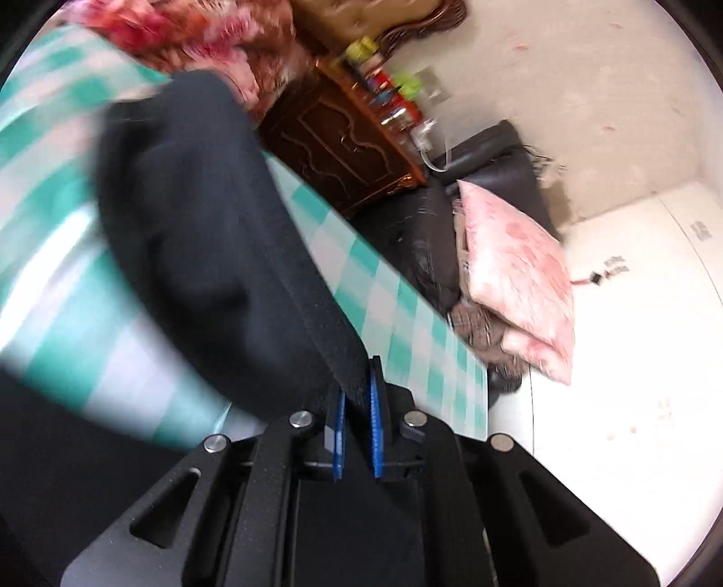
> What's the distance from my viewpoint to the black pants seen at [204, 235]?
18.3 cm.
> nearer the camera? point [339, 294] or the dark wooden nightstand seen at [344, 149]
Point [339, 294].
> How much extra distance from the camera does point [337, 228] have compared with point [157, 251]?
25.0 cm.
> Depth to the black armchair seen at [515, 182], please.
95.3 cm.
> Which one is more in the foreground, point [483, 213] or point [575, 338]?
Point [483, 213].
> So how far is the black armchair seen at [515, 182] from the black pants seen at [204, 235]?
115.0 cm.
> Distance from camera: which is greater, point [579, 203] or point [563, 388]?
Point [579, 203].
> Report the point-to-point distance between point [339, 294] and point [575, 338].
126.9 cm.
